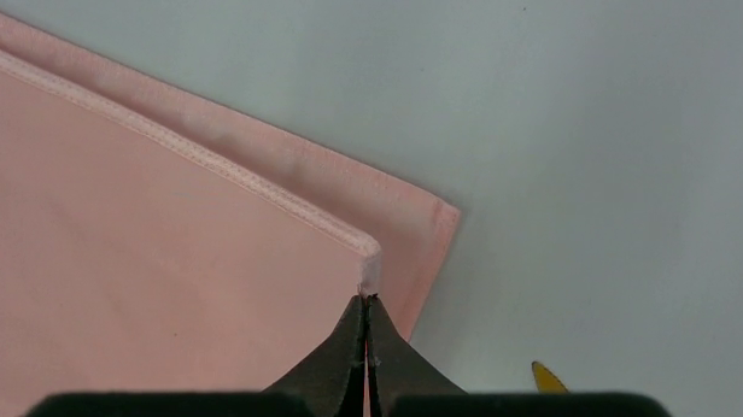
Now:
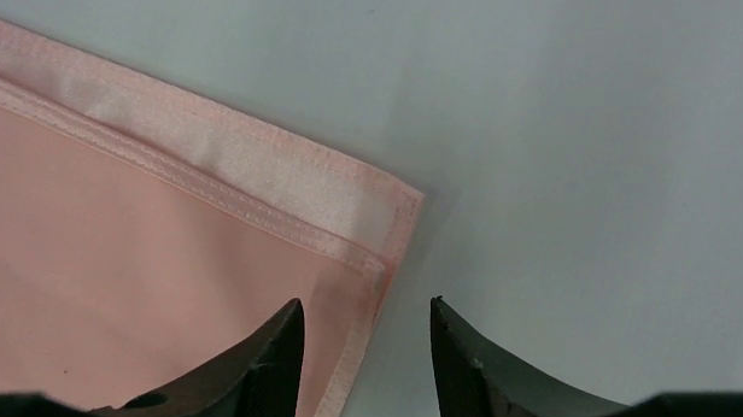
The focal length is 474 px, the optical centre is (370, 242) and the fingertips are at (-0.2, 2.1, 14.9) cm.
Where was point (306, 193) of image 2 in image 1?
[367, 206]
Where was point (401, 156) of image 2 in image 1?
[443, 180]
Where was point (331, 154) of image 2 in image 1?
[388, 179]
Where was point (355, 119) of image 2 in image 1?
[407, 152]
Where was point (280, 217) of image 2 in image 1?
[345, 226]
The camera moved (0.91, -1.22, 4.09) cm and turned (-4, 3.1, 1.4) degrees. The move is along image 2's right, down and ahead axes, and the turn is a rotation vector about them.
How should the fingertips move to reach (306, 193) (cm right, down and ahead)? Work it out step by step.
Match in image 1: (367, 206)
Lens distortion: small
Corrected for the turn = (367, 206) rotated by (4, -3.1, -1.4) degrees = (340, 173)
Parallax in x = 340 - 306 = 34 px
Pixels from centre = 340 - 370 = -30 px
Depth = (focal length × move right - pixels from centre × move ahead) / parallax = (474 × 0.91 - (-30) × 4.09) / 34 = (431.34 - (-122.7)) / 34 = 554.04 / 34 = 16.3 cm
Right of the camera = (x - centre x) × depth / focal length = (306 - 370) × 16.3 / 474 = -2.2 cm
Down from the camera = (y - centre y) × depth / focal length = (193 - 242) × 16.3 / 474 = -1.7 cm
From the fingertips = (right, down, depth) - fingertips = (-2.2, -1.7, 16.3) - (-0.2, 2.1, 14.9) = (-2.0, -3.8, 1.4) cm
Between the fingers? no
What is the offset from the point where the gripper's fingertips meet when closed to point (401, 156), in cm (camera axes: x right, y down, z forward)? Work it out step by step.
Match in image 1: (443, 180)
Lens distortion: small
Corrected for the turn = (443, 180) rotated by (4, -3.1, -1.4) degrees = (416, 145)
Parallax in x = 416 - 401 = 15 px
Pixels from centre = 416 - 370 = 46 px
Depth = (focal length × move right - pixels from centre × move ahead) / parallax = (474 × 0.91 - 46 × 4.09) / 15 = (431.34 - 188.14) / 15 = 243.2 / 15 = 16.2 cm
Right of the camera = (x - centre x) × depth / focal length = (401 - 370) × 16.2 / 474 = 1.1 cm
Down from the camera = (y - centre y) × depth / focal length = (156 - 242) × 16.2 / 474 = -2.9 cm
From the fingertips = (right, down, depth) - fingertips = (1.1, -2.9, 16.2) - (-0.2, 2.1, 14.9) = (1.3, -5.0, 1.3) cm
Between the fingers? no
